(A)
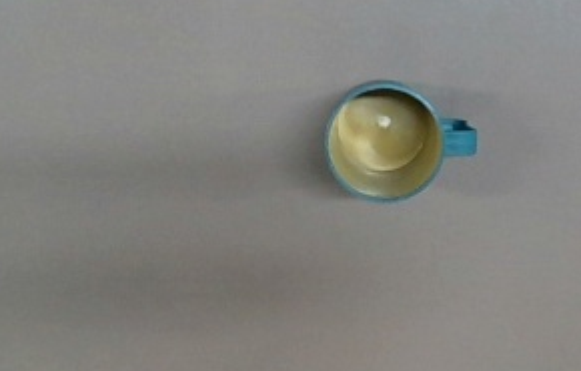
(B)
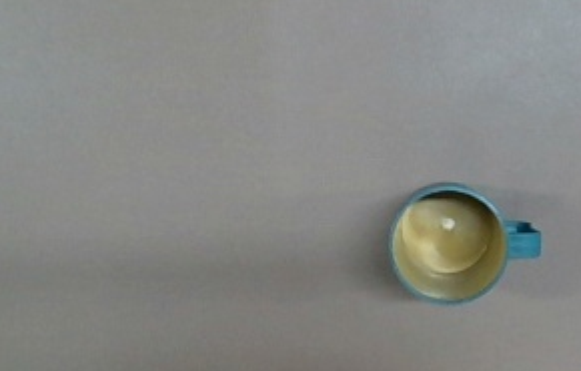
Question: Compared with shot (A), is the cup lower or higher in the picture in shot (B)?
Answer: lower

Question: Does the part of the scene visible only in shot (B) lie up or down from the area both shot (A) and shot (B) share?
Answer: up

